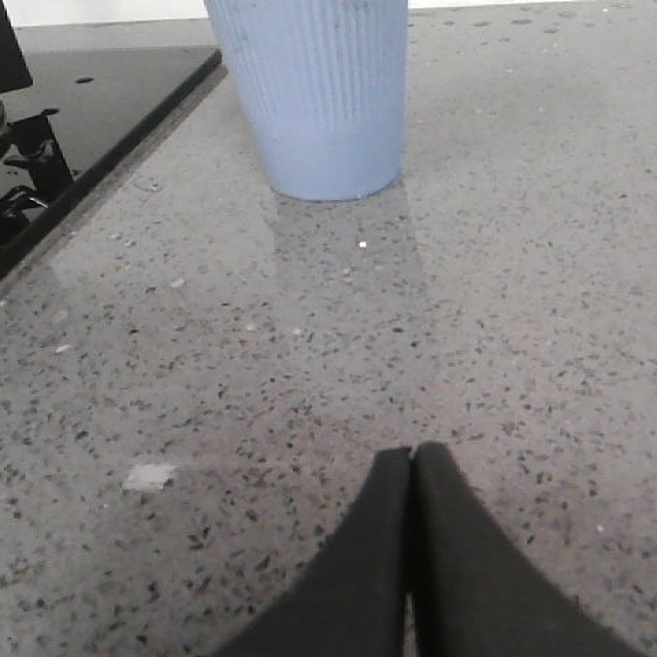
<question>In the wrist image, what vertical offset does the pale blue ribbed cup at (318, 89) have from the end effector's pointing axis, in centimeters?</question>
<answer>6.2 centimeters up.</answer>
<question>Based on this wrist cam shot, is the pale blue ribbed cup at (318, 89) left of where the TCP is now? Answer yes or no.</question>
<answer>Yes.</answer>
<question>How far must the jaws travel forward to reach the level of the pale blue ribbed cup at (318, 89), in centimeters?</question>
<answer>15.0 centimeters.</answer>
